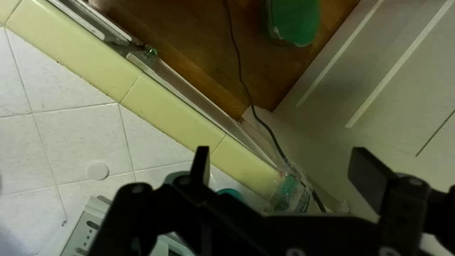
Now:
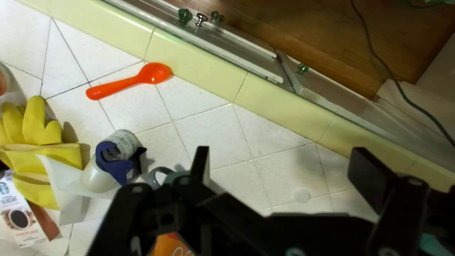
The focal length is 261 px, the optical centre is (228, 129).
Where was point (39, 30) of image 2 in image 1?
out of view
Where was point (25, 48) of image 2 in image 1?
out of view
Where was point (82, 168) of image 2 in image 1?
out of view
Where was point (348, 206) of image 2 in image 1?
hidden
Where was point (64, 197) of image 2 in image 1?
out of view
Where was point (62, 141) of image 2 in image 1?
out of view
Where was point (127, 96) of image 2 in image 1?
out of view
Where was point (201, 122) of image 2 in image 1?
out of view
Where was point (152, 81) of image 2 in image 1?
out of view
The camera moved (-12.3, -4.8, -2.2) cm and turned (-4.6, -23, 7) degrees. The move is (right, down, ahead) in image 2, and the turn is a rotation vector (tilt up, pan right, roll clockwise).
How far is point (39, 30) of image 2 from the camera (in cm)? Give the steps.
In image 1: out of view, so can't triangulate
Depth by eye ~ 40.6 cm
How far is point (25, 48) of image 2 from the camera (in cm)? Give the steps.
In image 1: out of view, so can't triangulate
Depth by eye ~ 42.0 cm
